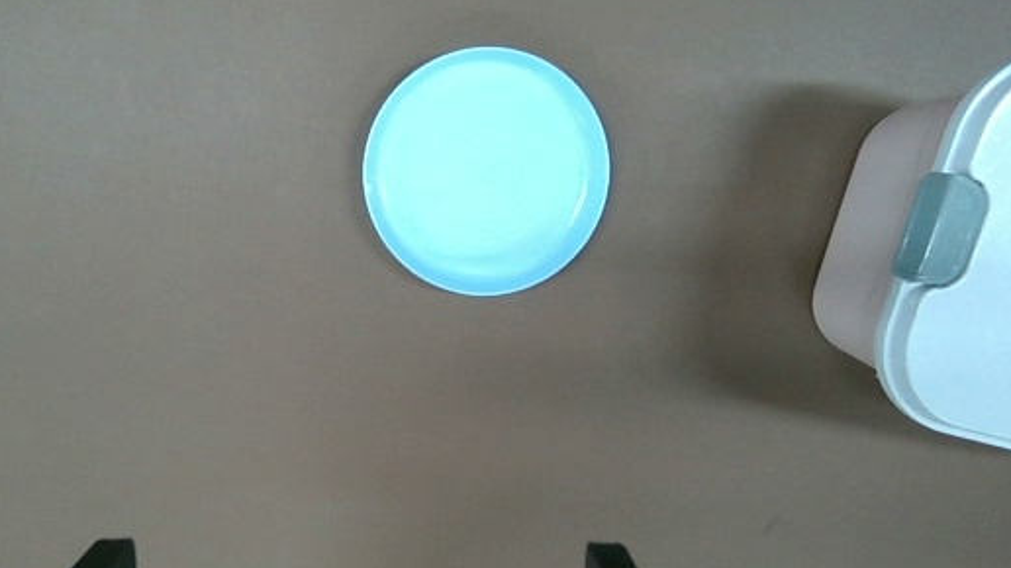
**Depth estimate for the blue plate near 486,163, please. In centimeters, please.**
58.4 centimeters

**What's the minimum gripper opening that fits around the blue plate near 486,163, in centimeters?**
18.7 centimeters

